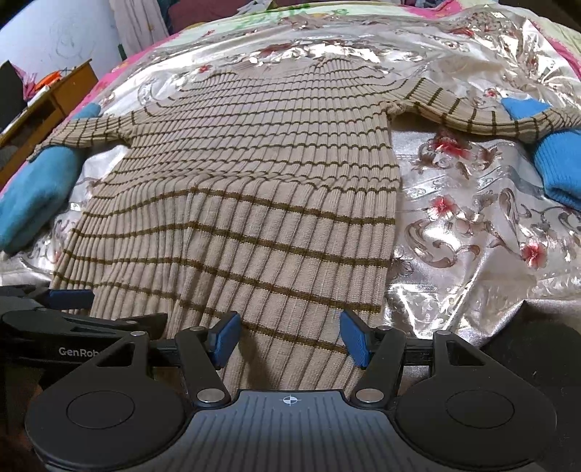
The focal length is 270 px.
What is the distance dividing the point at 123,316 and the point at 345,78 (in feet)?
1.274

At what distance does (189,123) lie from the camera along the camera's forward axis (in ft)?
1.083

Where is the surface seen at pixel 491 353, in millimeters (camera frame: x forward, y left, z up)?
(133, -130, -67)

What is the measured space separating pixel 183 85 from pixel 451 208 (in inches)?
21.17

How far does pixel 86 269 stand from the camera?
22.2 centimetres

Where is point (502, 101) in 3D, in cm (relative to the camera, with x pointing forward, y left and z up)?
(28.4, -33.8, 23.9)

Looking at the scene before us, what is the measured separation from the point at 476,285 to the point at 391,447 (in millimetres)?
150

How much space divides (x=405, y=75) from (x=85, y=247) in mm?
496

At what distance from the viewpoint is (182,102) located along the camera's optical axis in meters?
0.376

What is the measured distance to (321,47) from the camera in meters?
0.439

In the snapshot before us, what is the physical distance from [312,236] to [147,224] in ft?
0.479

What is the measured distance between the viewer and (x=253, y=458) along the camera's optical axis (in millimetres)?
39

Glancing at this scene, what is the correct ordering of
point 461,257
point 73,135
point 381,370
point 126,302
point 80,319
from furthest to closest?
1. point 73,135
2. point 126,302
3. point 461,257
4. point 80,319
5. point 381,370

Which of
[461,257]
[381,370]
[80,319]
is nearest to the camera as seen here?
[381,370]

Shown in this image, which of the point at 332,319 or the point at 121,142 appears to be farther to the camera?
the point at 121,142

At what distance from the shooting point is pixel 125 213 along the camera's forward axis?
23.9cm

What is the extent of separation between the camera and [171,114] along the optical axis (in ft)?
1.177

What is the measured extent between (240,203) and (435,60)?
413mm

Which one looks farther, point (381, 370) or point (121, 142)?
point (121, 142)

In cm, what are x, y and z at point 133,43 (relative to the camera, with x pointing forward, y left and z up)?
(149.8, 135.2, 178.2)

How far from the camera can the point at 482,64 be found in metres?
0.359

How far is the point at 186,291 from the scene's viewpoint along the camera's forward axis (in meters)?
0.173
